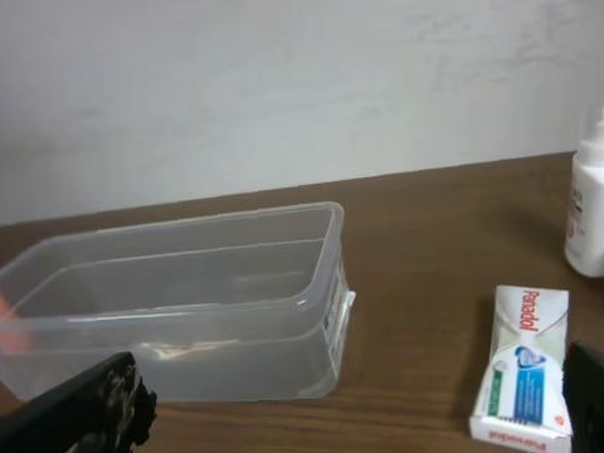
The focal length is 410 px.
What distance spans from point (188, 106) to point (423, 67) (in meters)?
0.357

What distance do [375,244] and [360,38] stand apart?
0.287m

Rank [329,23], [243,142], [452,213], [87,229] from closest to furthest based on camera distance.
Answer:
1. [452,213]
2. [329,23]
3. [243,142]
4. [87,229]

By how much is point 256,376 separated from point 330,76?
0.431m

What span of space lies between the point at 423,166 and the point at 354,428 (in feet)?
1.420

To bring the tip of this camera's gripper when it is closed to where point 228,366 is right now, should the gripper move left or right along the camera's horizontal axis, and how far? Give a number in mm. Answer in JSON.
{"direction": "left", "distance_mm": 59}

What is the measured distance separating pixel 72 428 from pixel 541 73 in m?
0.609

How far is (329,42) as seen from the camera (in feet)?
1.813

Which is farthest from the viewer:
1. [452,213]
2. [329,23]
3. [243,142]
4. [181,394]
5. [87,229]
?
[87,229]

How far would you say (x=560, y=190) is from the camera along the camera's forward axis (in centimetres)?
45.3

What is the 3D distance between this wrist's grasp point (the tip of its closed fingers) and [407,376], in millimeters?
222

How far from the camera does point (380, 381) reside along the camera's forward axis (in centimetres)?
29.5

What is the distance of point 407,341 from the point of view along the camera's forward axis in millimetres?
321

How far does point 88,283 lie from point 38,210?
48.3 centimetres

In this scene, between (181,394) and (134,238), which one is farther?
(134,238)

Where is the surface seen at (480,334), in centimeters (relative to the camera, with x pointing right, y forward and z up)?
(13.9, 30.7, -8.4)

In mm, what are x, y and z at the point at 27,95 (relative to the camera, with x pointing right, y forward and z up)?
(-448, 701, 216)

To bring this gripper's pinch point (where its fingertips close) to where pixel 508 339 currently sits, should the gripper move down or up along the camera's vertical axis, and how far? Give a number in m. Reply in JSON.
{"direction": "down", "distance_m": 0.039}

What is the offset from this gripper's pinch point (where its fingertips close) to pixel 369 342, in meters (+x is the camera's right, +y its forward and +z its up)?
(0.048, 0.236, -0.061)

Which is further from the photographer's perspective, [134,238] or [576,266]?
[134,238]

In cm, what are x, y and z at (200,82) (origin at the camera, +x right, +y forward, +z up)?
(-15.0, 62.2, 21.6)

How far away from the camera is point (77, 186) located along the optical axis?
2.539ft

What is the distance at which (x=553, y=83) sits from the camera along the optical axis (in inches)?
20.11

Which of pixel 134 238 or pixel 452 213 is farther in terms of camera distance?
pixel 452 213

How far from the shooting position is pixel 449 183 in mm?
539

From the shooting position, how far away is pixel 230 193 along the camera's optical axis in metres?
0.708

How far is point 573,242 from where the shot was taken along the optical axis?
0.329m
